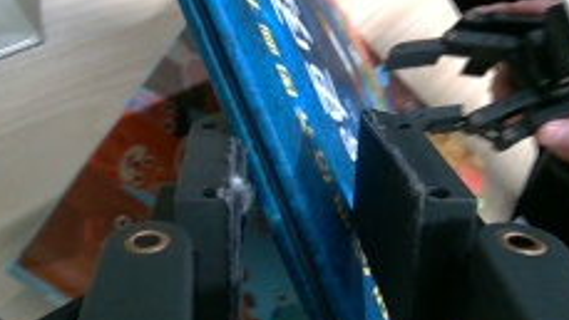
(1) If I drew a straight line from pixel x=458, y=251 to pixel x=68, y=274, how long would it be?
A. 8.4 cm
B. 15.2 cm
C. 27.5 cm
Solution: B. 15.2 cm
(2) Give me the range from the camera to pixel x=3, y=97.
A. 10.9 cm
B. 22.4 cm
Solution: B. 22.4 cm
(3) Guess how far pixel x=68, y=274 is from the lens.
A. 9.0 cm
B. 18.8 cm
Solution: B. 18.8 cm
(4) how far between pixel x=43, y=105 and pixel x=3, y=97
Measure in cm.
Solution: 1.7 cm
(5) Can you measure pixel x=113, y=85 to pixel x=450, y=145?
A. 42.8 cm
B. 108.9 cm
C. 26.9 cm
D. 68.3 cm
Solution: C. 26.9 cm
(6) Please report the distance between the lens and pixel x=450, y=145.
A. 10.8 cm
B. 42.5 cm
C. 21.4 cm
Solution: B. 42.5 cm
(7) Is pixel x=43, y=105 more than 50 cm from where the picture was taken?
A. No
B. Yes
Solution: A. No
